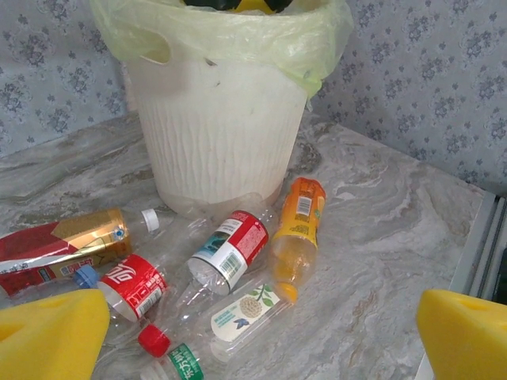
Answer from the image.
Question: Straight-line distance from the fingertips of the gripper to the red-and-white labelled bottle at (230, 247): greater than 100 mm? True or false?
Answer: True

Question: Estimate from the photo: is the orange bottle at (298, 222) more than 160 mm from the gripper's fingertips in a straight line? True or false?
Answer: True

